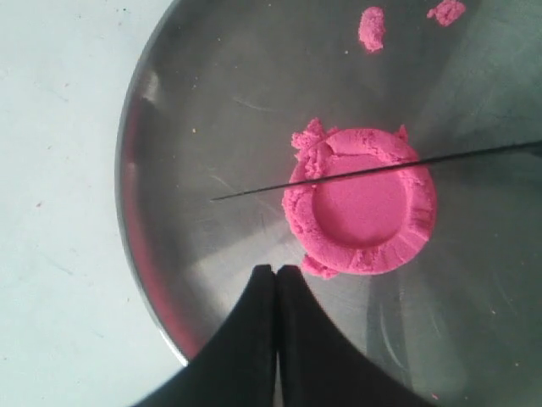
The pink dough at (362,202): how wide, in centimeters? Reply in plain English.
Side to side, the width of the pink dough at (362,202) is about 6.4 cm.
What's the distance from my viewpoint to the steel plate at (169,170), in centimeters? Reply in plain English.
The camera sees the steel plate at (169,170) at a depth of 21.1 cm.
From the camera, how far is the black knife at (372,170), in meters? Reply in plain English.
The black knife at (372,170) appears at a camera distance of 0.176 m.
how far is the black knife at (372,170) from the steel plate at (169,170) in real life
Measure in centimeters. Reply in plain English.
The steel plate at (169,170) and the black knife at (372,170) are 10.0 cm apart.
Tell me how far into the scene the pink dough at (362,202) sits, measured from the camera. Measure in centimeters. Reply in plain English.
The z-distance from the camera to the pink dough at (362,202) is 17.6 cm.
